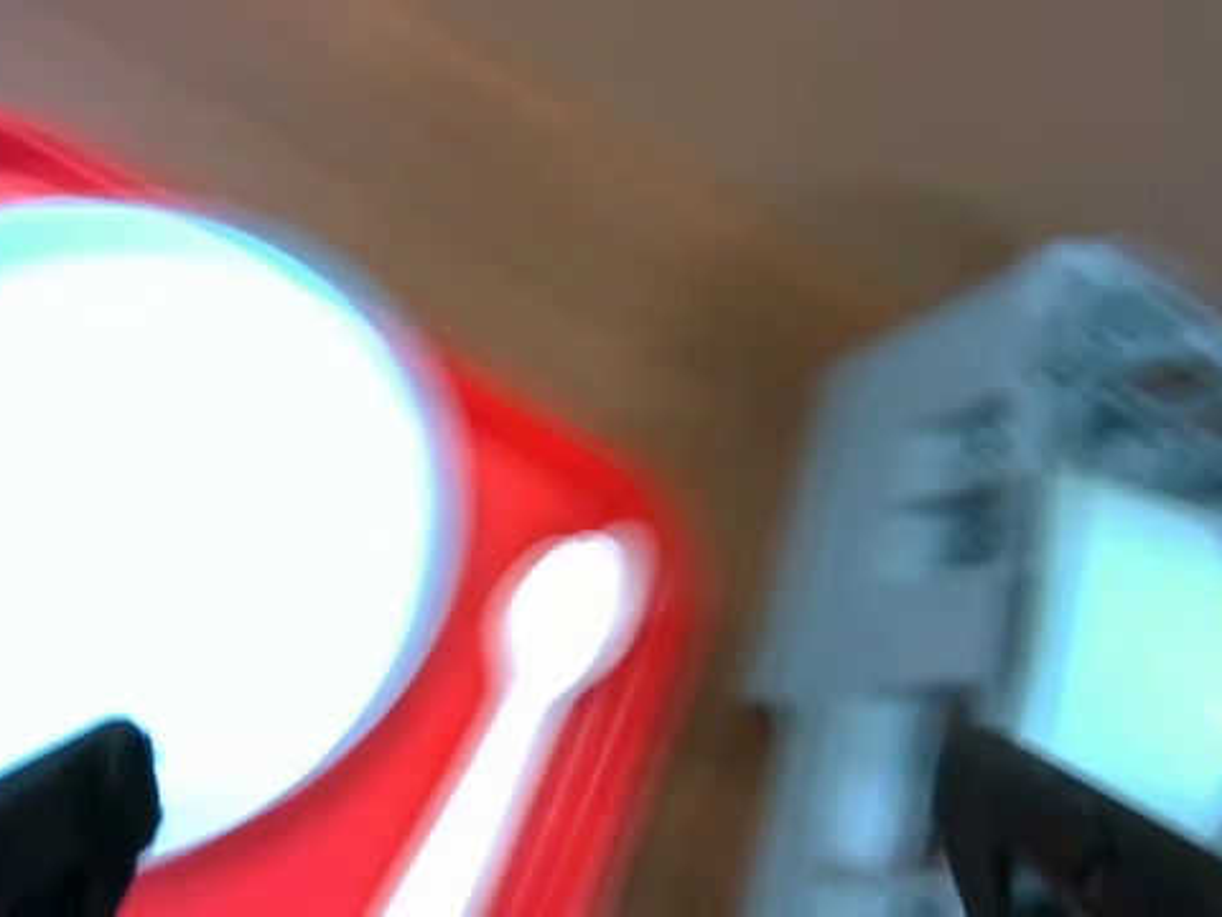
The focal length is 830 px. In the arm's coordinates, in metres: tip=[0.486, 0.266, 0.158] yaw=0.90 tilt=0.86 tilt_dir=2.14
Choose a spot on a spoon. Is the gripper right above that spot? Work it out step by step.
Spoon: pixel (561, 638)
Where the gripper would land: (343, 769)
Offset right in the picture ~ 0.062 m
Offset up in the picture ~ 0.041 m
Picture right, in the arm's axes = (cos(yaw), sin(yaw)) = (cos(0.90), sin(0.90)) = (0.622, 0.783)
Picture up, in the arm's axes = (-sin(yaw), cos(yaw)) = (-0.783, 0.622)
Move = offset right * picture right + offset up * picture up = 0.062 * (0.622, 0.783) + 0.041 * (-0.783, 0.622) = (0.006, 0.074) m
Target = tip + move = (0.486, 0.266) + (0.006, 0.074) = (0.492, 0.340) m
Length of the move = sqrt(0.006**2 + 0.074**2) = 0.074 m
Lined up (within 0.02 m)? 0.074 >= 0.02, so no
